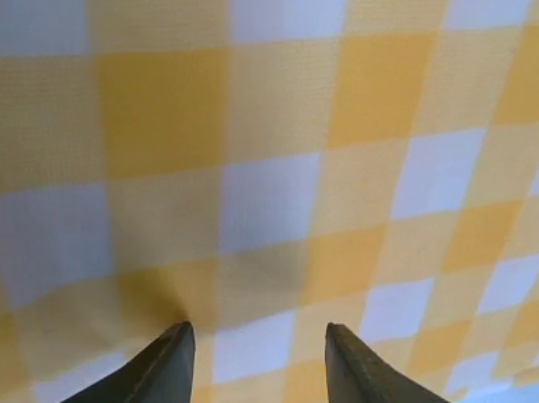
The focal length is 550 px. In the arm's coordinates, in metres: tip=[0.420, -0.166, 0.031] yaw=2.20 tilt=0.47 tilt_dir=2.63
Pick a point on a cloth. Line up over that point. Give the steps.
Cloth: at (423, 136)
Where the gripper would land: (247, 316)
Gap right in the picture ≈ 0.048 m
Gap up in the picture ≈ 0.047 m
Picture right, in the arm's axes = (cos(yaw), sin(yaw)) = (cos(2.20), sin(2.20)) = (-0.589, 0.808)
Picture up, in the arm's axes = (-sin(yaw), cos(yaw)) = (-0.808, -0.589)
Move = gap right × picture right + gap up × picture up = 0.048 × (-0.589, 0.808) + 0.047 × (-0.808, -0.589) = (-0.066, 0.011) m
New position = tip + move = (0.420, -0.166) + (-0.066, 0.011) = (0.354, -0.155) m
Distance to move = √((-0.066)² + 0.011²) = 0.067 m
Lined up to begin with (within 0.02 m)? 0.067 ≥ 0.02, so no
